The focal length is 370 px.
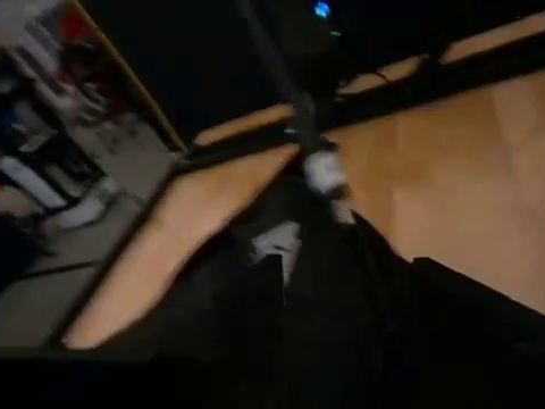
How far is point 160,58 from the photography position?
1482 mm

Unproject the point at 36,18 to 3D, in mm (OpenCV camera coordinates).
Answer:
(-2806, -2223, 4638)

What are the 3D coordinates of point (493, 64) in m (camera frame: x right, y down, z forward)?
(0.321, -0.204, 0.505)

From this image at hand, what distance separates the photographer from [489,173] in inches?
14.98

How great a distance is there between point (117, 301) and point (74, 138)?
3.73 metres

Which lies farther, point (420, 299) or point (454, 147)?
point (454, 147)

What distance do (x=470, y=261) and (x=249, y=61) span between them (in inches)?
46.73

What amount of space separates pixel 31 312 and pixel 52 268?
1.710 ft

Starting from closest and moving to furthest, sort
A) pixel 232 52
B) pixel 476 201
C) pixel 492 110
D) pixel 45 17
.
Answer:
pixel 476 201 < pixel 492 110 < pixel 232 52 < pixel 45 17

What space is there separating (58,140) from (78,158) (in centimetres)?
24.7

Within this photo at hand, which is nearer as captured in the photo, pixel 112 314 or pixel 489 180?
pixel 489 180

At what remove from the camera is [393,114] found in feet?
1.88

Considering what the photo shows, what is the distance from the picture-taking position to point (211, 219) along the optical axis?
2.016 feet

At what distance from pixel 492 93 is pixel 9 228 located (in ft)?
12.98

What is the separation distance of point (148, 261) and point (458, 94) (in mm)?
546

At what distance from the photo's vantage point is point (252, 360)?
70 millimetres

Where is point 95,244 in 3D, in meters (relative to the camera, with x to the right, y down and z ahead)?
(-1.533, 0.353, 3.335)

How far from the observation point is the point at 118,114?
5226 millimetres

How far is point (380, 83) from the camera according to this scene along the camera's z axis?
0.63 metres

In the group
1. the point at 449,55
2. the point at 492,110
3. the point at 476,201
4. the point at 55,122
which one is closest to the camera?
the point at 476,201

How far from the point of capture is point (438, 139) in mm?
467

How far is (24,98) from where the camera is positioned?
3314 mm

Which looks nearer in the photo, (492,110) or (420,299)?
(420,299)
